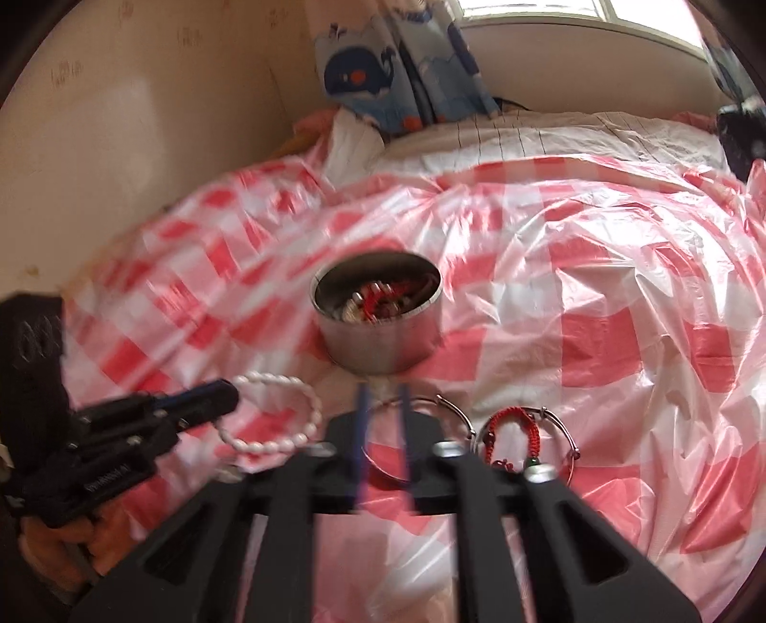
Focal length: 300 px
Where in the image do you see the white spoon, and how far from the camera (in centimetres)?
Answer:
This photo doesn't show any white spoon.
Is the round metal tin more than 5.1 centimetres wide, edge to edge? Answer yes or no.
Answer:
Yes.
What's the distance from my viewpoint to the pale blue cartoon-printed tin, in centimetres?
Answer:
I can't answer that: there isn't a pale blue cartoon-printed tin in the photo.
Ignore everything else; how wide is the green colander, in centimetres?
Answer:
I can't see the green colander here.
